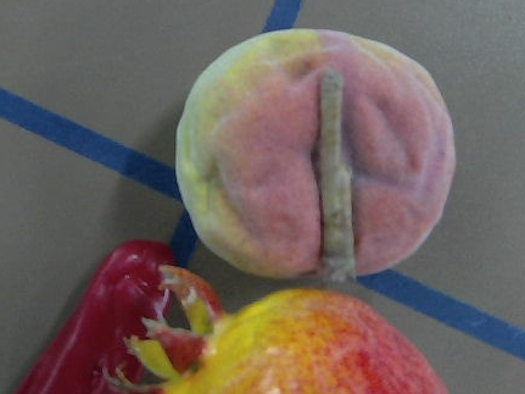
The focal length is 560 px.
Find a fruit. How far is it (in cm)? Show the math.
Position in the image: (246, 155)
Endpoints: (177, 153), (453, 153)
Size in pixels = 453 - 177 = 276 px
True size ≈ 7.6 cm
Depth = focal length * true size / size in pixels = 560 * 7.6 / 276 = 15.4 cm
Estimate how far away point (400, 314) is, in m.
0.205
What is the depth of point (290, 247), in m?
0.144
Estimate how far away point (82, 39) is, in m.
0.212
